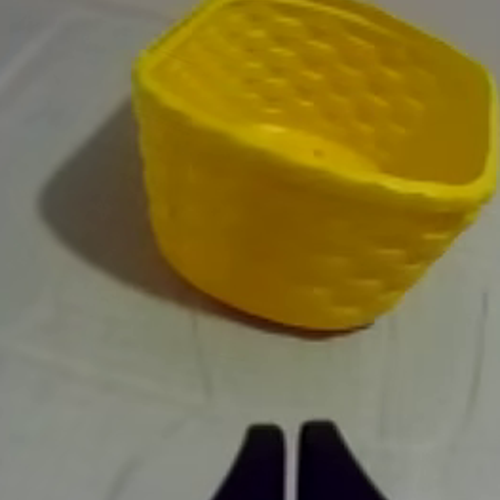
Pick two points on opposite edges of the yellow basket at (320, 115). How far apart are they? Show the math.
True size ≈ 17.5 cm
Edges: (136, 73), (457, 234)
Size in pixels = sqrt((457 - 136)^2 + (234 - 73)^2) = 359 px
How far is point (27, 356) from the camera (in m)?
0.334
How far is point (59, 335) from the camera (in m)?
0.350
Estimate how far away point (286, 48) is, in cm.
50.2
